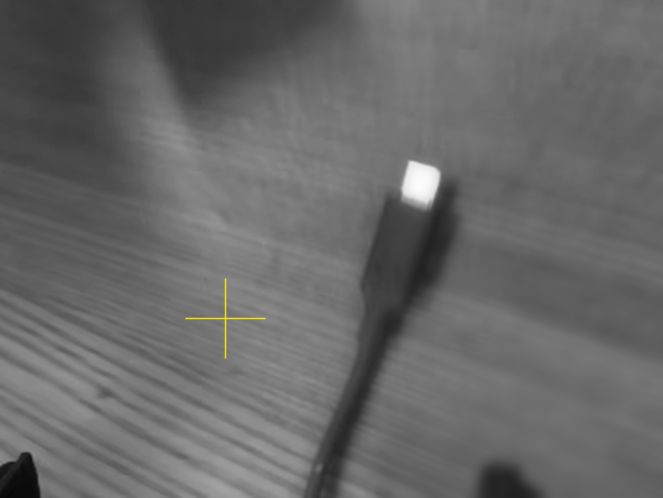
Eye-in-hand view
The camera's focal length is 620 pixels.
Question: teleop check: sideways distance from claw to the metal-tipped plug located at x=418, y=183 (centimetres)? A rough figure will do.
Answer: right by 3 centimeters

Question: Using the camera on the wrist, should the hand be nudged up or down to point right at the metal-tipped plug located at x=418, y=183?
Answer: up

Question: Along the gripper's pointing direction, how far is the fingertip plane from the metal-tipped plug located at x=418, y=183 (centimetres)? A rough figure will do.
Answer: 6 centimeters

